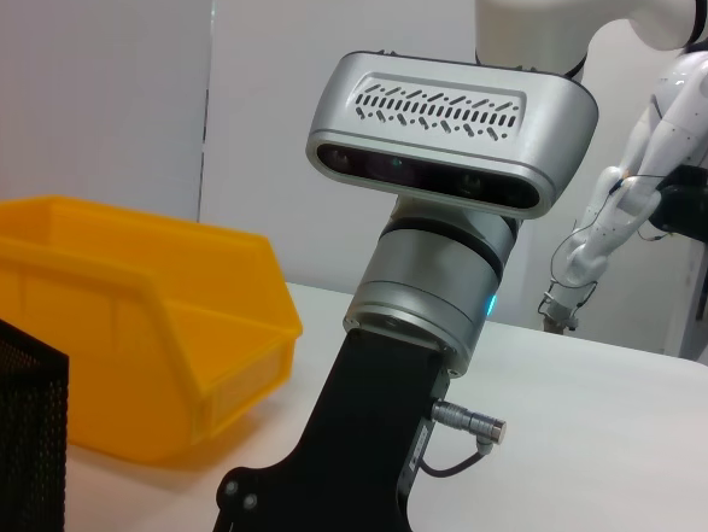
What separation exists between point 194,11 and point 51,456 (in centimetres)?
62.8

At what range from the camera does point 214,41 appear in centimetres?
85.2

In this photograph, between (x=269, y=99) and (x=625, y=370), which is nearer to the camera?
(x=625, y=370)

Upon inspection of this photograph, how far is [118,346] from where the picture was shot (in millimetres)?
400

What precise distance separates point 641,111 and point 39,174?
6.999 ft

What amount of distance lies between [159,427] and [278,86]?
538mm

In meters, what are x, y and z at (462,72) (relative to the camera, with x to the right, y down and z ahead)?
(0.032, -0.057, 0.220)

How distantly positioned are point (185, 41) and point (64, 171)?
23.9 cm

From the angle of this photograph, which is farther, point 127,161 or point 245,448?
point 127,161

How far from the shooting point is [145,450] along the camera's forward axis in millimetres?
414

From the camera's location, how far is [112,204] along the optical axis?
0.712 meters

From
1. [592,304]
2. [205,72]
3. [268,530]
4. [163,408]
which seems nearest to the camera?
[268,530]

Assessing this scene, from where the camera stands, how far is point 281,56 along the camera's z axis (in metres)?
0.845

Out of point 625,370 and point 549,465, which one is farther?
point 625,370

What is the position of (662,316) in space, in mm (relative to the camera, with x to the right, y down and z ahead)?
(946, 156, 2294)

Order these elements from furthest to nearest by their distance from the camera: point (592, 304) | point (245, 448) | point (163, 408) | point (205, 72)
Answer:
point (592, 304)
point (205, 72)
point (245, 448)
point (163, 408)

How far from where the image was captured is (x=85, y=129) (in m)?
0.649

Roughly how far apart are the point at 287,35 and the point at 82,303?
1.724 ft

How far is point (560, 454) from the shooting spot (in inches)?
20.24

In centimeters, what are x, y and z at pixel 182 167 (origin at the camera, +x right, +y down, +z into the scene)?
(-19.6, -11.3, 83.9)

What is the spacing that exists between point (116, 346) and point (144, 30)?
1.387 feet

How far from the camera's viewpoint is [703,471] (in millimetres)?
516

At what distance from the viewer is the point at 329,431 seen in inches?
9.50
